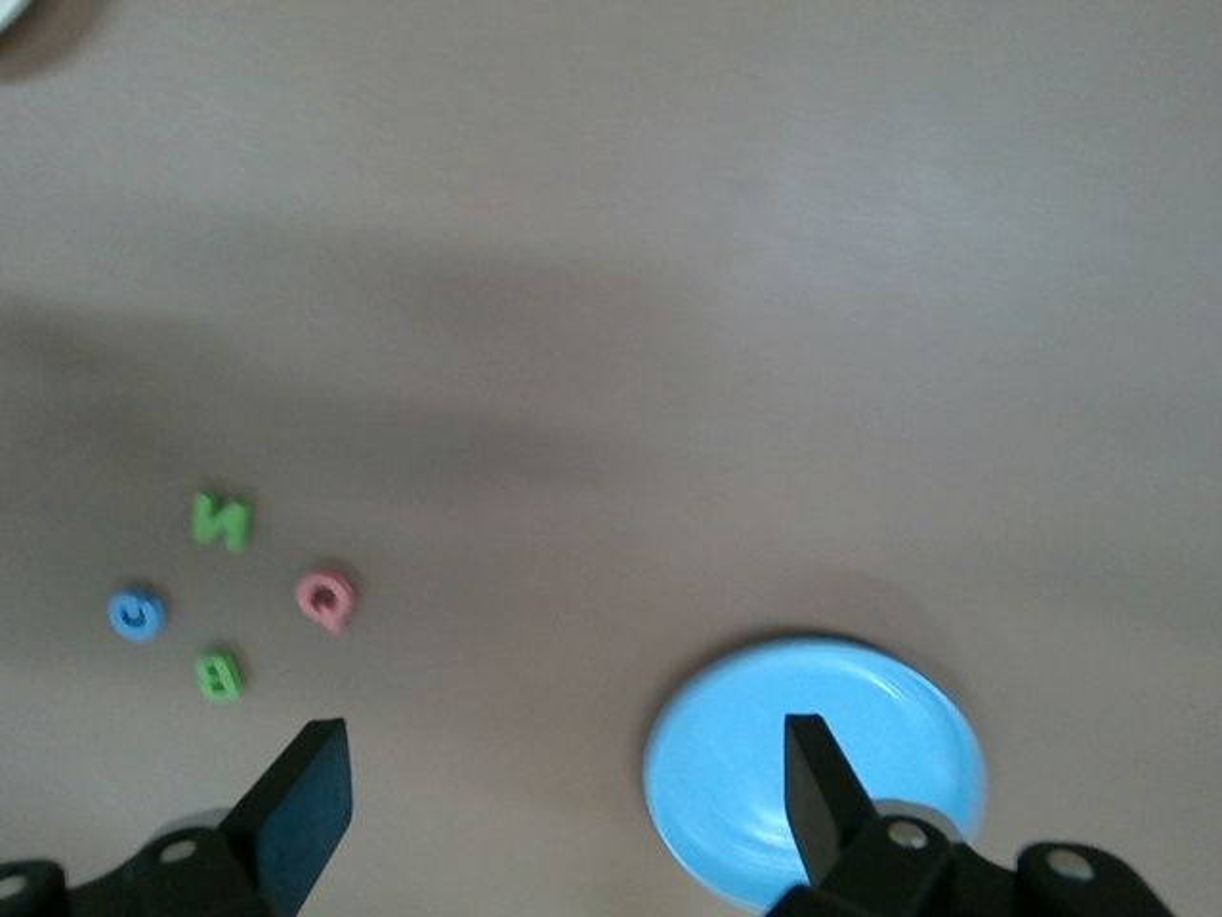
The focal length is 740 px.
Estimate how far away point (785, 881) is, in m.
0.48
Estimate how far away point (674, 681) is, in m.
0.46
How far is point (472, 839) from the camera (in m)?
0.50
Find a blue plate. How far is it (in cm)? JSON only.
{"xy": [715, 755], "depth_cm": 46.3}
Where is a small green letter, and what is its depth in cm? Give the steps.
Pixel: (218, 516)
Endpoints: (193, 514), (250, 528)
Size in the image = √((250 − 193)² + (528 − 514)²) = 59 px
Real size ≈ 3.5 cm
Distance from the camera = focal length × real size / size in the image = 740 × 3.5 / 59 = 43.9 cm
